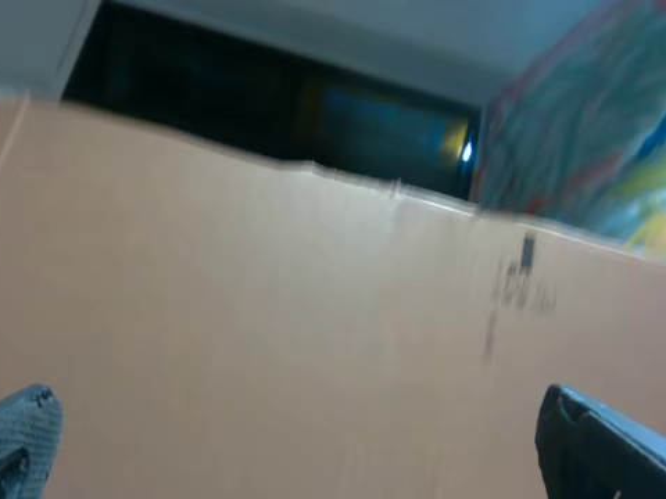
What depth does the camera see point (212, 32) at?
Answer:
180.9 cm
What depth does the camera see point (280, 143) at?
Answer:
176.4 cm
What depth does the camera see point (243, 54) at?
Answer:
181.1 cm
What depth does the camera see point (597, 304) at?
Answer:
79.7 cm
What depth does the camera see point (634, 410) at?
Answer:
76.5 cm
